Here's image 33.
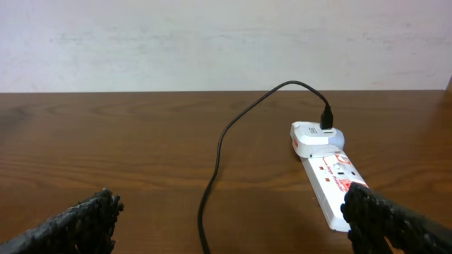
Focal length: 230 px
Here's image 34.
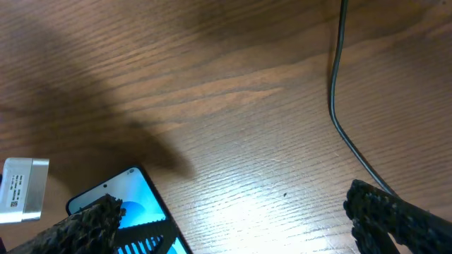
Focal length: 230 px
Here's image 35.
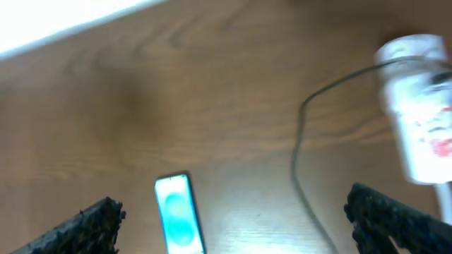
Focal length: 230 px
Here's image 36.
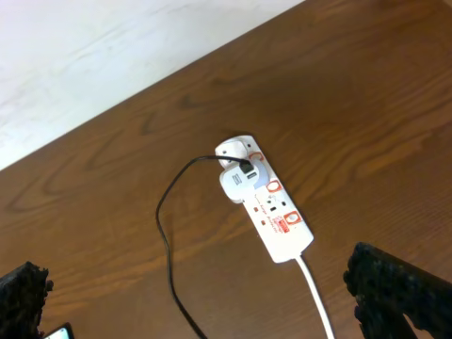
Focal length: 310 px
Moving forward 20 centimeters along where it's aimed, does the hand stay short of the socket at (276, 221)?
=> yes
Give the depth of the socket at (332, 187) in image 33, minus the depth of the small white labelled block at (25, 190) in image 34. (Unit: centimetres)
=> 13.2
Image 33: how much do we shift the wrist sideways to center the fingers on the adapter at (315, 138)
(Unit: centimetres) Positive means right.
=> 12.9
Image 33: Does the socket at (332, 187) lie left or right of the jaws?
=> right
